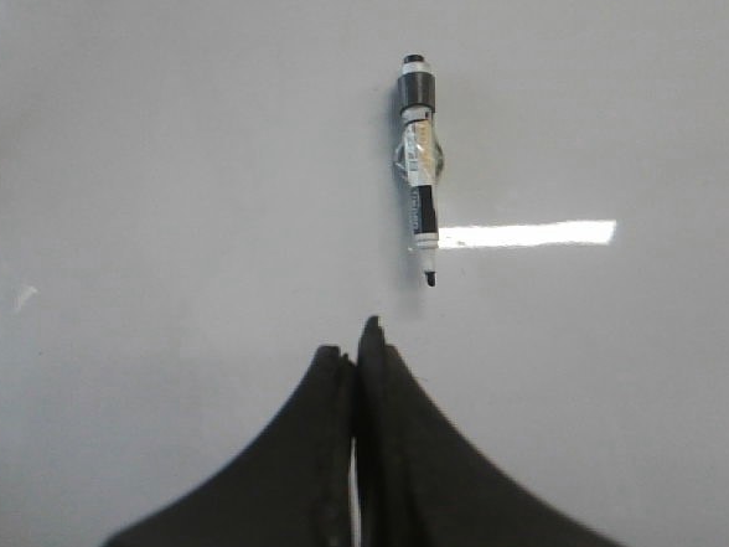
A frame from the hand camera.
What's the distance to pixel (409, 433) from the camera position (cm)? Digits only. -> 8.8
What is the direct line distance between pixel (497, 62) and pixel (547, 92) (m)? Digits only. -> 0.036
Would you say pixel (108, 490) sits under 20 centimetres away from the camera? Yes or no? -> No
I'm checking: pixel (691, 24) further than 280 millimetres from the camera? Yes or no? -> Yes
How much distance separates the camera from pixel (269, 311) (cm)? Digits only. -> 37.8
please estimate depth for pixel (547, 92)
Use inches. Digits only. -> 14.9
